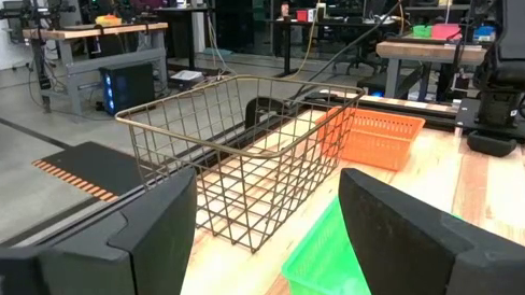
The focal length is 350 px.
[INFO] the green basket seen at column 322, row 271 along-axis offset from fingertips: 154 millimeters
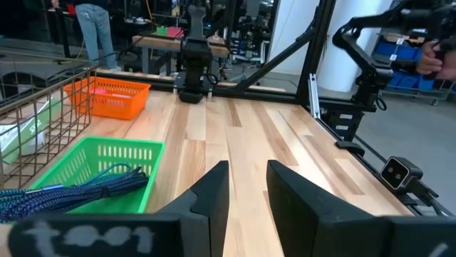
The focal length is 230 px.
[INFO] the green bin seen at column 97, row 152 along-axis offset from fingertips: 195 millimeters
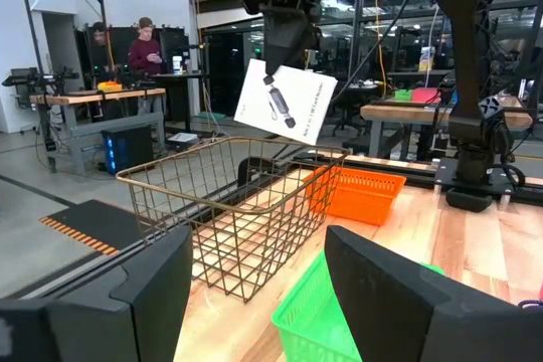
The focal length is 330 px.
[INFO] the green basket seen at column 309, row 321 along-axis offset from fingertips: 153 millimeters
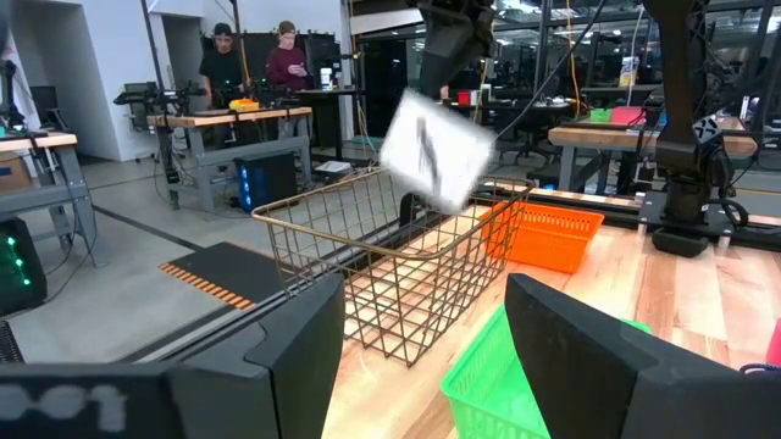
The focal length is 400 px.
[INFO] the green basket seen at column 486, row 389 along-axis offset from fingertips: 153 millimeters
